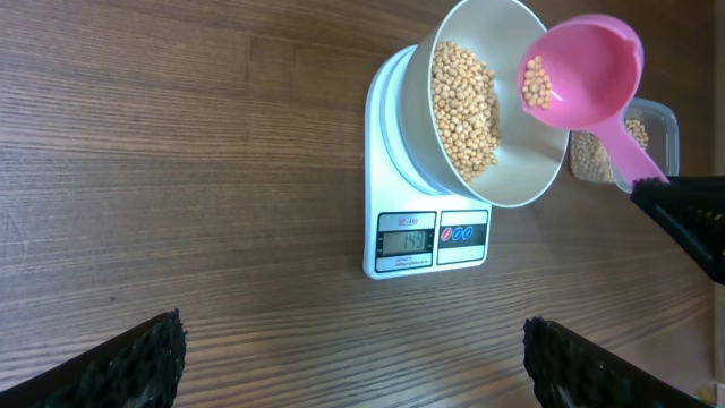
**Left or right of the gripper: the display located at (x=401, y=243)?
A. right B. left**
A

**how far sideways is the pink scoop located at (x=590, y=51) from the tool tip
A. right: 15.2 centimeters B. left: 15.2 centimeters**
A

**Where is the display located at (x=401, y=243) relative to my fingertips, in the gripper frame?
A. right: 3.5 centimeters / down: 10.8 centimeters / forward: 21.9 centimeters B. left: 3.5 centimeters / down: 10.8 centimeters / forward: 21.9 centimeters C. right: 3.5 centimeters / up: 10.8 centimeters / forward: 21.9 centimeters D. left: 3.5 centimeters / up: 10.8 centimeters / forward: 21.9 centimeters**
A

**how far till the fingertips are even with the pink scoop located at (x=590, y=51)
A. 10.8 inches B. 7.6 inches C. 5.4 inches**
B

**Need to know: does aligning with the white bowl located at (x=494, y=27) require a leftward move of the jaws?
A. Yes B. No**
B

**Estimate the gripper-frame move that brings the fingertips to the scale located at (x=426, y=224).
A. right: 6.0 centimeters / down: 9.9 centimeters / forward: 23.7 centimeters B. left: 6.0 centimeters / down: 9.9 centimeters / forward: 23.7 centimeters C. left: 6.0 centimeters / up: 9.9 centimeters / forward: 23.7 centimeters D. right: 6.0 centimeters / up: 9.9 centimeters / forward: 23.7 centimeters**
A

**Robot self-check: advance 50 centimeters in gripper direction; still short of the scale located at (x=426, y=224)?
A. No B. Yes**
A

